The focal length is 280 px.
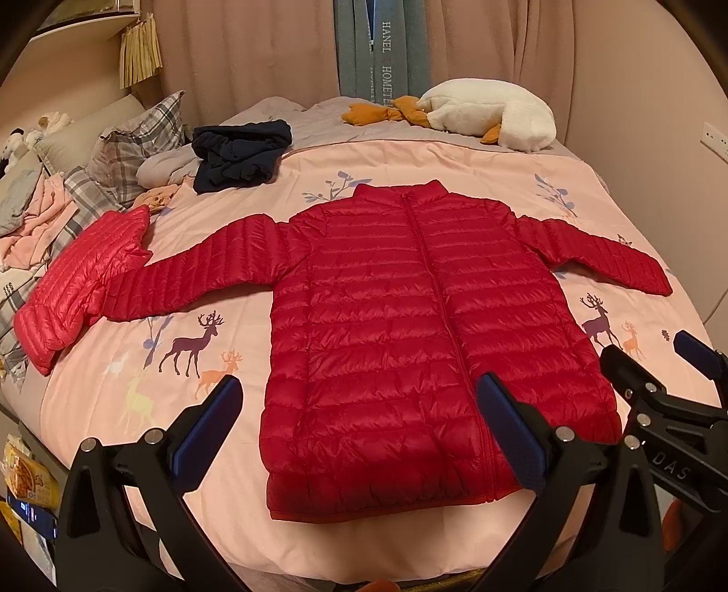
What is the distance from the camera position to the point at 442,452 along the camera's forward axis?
20.6 centimetres

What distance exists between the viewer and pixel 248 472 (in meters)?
0.224

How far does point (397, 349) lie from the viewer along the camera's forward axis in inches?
11.44

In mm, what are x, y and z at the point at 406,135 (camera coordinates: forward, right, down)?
(708, 131, -461)

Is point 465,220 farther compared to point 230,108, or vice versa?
point 230,108

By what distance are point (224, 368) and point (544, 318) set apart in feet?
1.356

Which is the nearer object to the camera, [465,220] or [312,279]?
[312,279]

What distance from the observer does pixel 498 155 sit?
26.46 inches

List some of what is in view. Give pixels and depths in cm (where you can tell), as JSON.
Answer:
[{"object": "red jacket", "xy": [427, 328], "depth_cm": 30.8}, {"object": "bed", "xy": [455, 159], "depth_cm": 67.8}, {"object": "pink jacket", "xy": [77, 283]}]

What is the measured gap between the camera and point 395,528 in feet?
0.600

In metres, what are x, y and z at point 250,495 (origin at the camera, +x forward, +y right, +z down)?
(0.206, -0.107, 0.194)

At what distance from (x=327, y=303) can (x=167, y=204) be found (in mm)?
690

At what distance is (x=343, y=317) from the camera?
33.3cm

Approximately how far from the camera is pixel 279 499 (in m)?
0.184

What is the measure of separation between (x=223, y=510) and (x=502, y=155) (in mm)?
959

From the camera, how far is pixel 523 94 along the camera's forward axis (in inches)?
24.40

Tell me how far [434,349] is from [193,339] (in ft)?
1.064

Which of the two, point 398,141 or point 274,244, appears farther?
point 398,141
